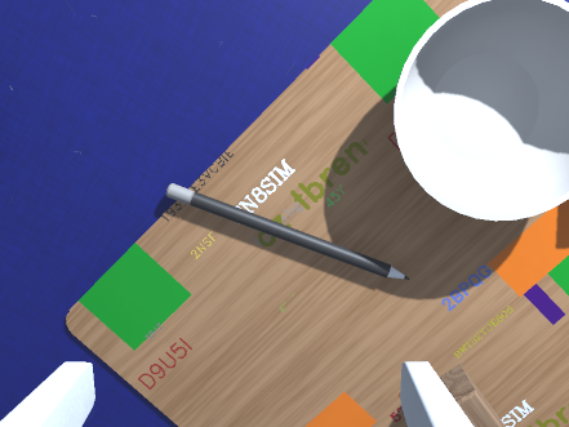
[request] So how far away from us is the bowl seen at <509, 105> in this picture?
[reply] ~25.8 cm
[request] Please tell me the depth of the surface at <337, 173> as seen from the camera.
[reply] ~27.3 cm
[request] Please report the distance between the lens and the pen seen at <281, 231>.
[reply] ~27.3 cm
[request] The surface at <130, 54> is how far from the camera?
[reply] ~26.7 cm
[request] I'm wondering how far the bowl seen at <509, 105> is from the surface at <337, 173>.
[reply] ~9.3 cm
